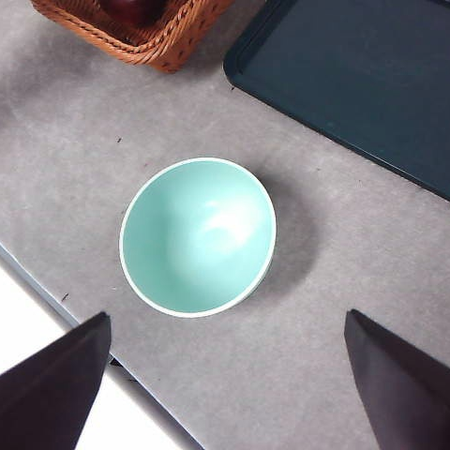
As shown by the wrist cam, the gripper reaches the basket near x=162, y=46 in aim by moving up.
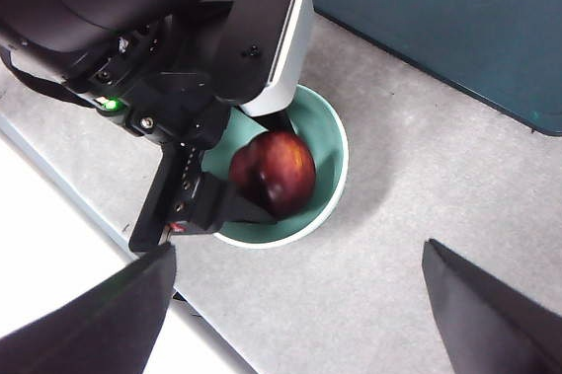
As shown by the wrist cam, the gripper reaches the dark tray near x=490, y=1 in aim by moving up.
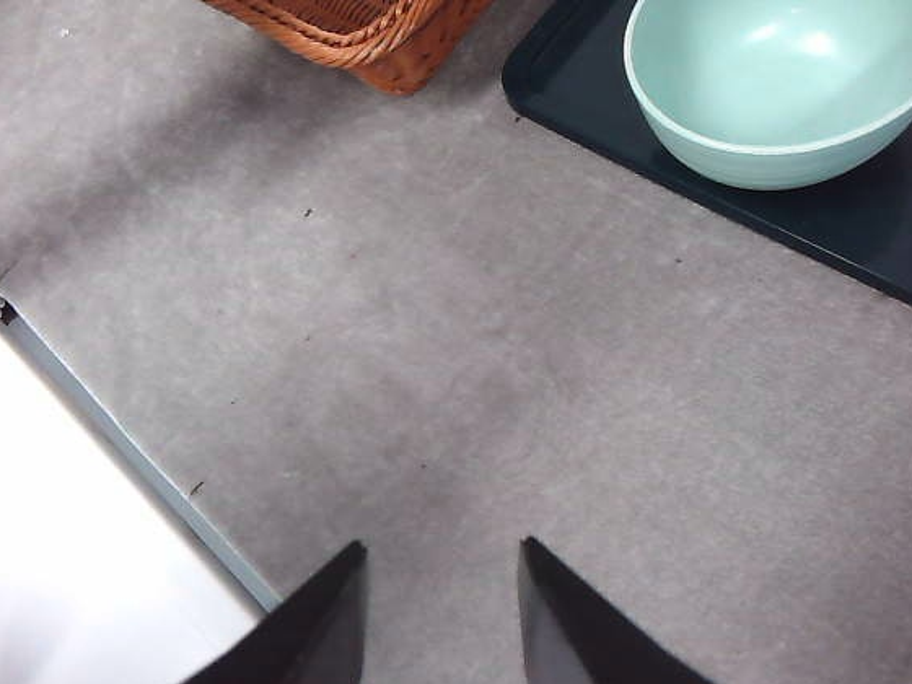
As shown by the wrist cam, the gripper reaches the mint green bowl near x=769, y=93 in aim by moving up.
